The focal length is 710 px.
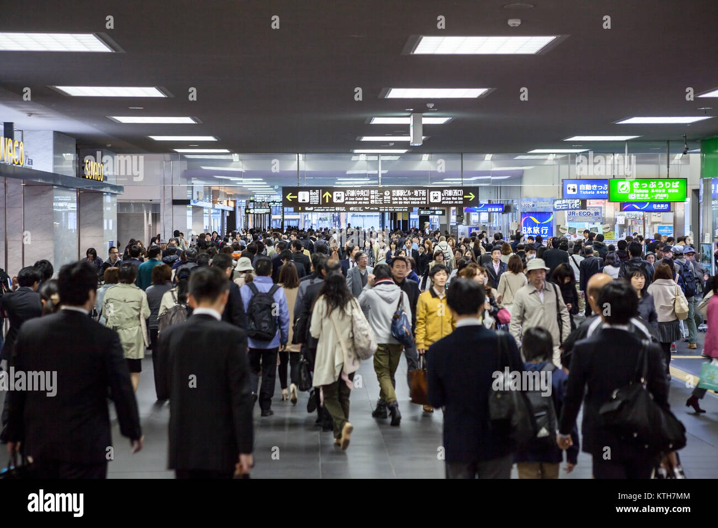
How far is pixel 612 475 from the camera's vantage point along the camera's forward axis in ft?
13.0

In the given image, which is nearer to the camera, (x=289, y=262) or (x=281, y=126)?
(x=289, y=262)

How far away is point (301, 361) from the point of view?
739 cm

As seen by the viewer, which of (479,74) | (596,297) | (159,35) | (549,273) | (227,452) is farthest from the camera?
(549,273)

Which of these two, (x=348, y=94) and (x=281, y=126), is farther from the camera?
(x=281, y=126)

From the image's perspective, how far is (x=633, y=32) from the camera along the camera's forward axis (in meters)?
8.41

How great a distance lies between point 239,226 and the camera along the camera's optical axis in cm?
4856

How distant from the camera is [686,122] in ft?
55.1

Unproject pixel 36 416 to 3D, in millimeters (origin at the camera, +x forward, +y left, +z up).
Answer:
(3836, 1735, -822)

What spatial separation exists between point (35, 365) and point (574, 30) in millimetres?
6970

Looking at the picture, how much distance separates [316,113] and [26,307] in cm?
919

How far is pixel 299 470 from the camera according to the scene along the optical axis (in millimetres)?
6090

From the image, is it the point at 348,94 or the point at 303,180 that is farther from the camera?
the point at 303,180

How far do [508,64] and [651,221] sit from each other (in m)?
19.3

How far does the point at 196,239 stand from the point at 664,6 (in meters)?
15.2

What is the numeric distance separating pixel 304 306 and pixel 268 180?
73.8ft

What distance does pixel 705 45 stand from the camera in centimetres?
902

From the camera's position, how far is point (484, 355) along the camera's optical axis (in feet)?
12.5

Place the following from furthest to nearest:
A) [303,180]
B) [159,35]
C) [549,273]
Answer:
[303,180]
[549,273]
[159,35]

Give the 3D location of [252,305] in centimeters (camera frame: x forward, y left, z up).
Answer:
(760, 114, -44)

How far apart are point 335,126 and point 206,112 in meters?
3.43

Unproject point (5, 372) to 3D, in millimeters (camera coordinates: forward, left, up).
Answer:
(8227, 4084, -1253)
